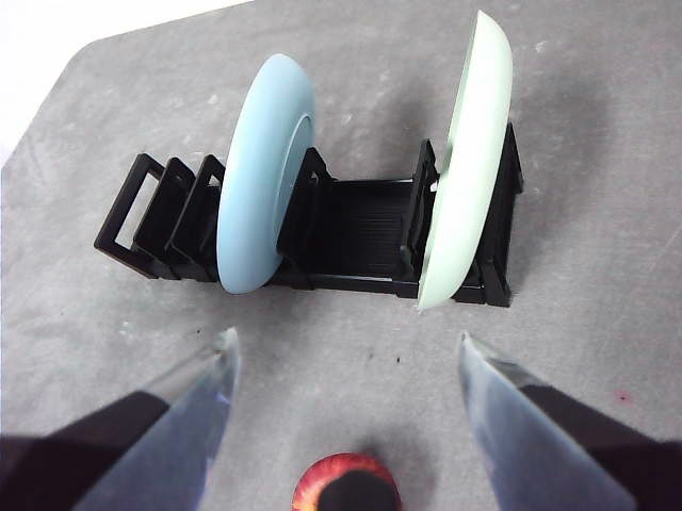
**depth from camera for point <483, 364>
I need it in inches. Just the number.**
4.4

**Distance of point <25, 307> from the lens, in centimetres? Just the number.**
63.1

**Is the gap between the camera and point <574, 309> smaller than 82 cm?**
Yes

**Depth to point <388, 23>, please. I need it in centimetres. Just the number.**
59.8

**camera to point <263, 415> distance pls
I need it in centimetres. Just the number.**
42.0

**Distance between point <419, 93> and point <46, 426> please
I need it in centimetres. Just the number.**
53.9

